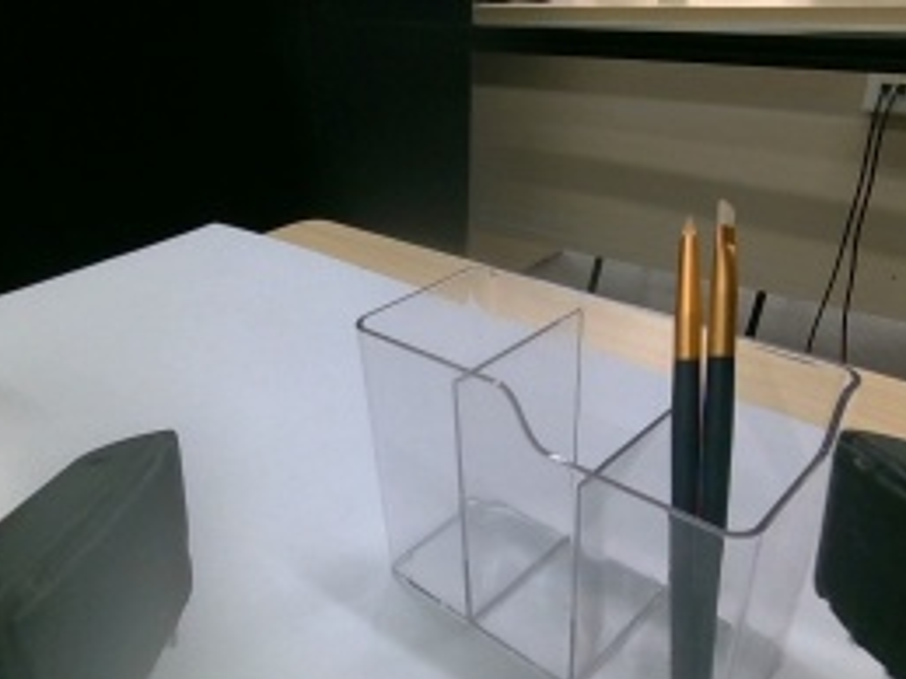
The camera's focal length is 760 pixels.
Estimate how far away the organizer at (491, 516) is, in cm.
23.4
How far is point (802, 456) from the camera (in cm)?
20.2
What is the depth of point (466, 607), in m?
0.254
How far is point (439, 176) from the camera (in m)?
1.426
